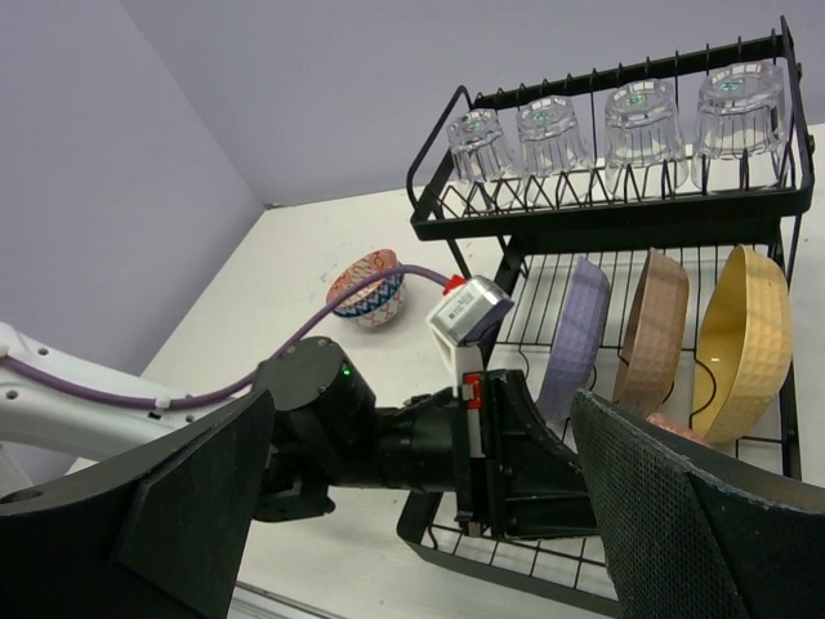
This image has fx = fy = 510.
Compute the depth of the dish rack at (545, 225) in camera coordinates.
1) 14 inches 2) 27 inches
1
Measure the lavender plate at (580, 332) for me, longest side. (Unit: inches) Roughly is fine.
5 inches
